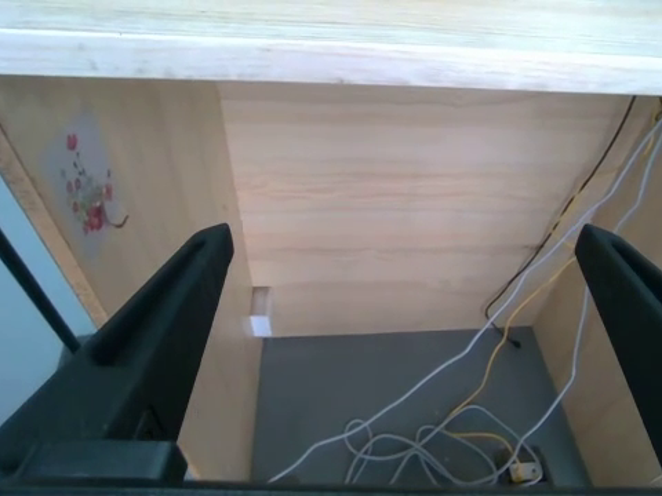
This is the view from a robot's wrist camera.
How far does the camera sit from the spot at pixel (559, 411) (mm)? 1012 mm
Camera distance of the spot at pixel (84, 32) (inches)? 8.1 in
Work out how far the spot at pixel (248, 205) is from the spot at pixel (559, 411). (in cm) 84.3 cm
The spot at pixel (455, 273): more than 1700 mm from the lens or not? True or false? false
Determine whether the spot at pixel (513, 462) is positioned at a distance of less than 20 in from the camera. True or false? false
